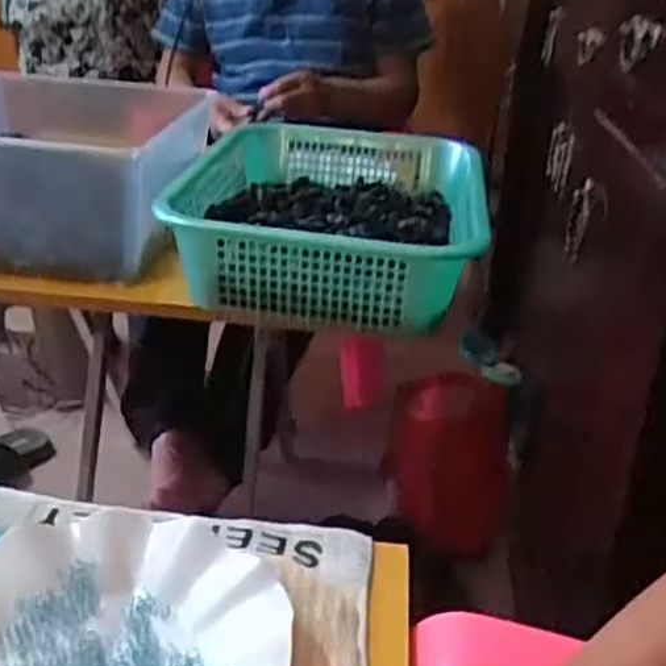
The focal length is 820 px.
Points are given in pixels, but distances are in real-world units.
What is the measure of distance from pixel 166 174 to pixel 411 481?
0.555 meters

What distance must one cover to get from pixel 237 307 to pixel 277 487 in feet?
2.017

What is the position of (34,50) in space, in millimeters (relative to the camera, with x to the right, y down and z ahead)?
(-670, -634, 1851)

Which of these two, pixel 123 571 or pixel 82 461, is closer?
pixel 123 571

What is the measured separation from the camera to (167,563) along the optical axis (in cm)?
44.9

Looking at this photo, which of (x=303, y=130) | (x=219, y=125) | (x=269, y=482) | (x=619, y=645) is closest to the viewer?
(x=619, y=645)

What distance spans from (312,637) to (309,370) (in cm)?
91.7

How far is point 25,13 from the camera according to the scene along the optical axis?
1.709m

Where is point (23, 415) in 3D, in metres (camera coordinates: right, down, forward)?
(-0.560, 0.149, 1.480)

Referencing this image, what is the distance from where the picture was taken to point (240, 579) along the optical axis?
0.433 meters

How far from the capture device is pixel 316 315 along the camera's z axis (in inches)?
29.34

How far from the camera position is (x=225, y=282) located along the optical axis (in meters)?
0.740

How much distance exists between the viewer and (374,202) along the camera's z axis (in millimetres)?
980

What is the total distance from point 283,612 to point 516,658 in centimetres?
13.1

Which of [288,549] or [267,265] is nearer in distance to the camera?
[288,549]

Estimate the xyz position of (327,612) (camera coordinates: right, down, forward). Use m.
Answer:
(-0.003, 0.146, 0.429)

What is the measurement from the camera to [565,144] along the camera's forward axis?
1.277 m

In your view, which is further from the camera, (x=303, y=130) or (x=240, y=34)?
(x=240, y=34)

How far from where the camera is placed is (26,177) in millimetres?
744

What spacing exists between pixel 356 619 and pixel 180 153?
83.1cm

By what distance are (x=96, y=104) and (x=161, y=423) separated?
1.623 ft

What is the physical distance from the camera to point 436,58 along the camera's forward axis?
196.6 cm

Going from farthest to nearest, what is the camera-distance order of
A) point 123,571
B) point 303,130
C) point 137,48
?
point 137,48 → point 303,130 → point 123,571
